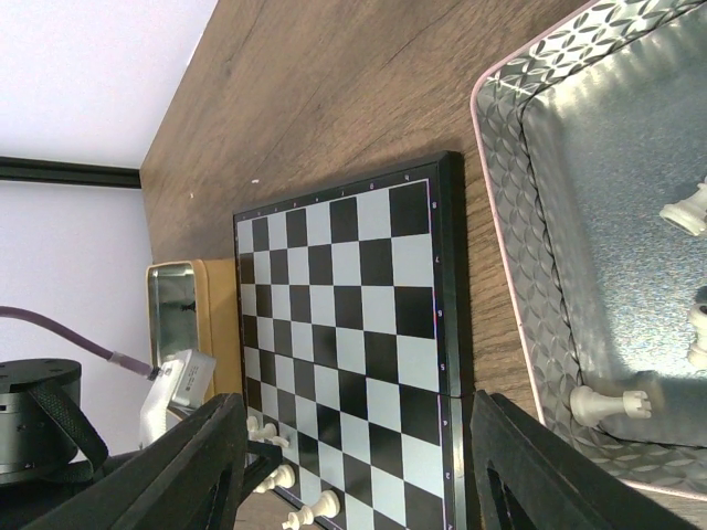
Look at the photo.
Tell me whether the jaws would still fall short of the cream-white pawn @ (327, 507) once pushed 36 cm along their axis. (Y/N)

N.

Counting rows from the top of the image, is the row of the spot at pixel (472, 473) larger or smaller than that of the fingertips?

The row number is larger for the spot at pixel (472, 473).

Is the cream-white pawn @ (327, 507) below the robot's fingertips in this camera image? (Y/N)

Y.

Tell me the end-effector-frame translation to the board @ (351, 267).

In the end effector's own frame, reaching the board @ (351, 267) takes a move of 0.4 cm to the left, 6.2 cm down and 20.9 cm forward.

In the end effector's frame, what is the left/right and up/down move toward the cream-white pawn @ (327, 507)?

Correction is 2.2 cm to the left and 24.0 cm down.

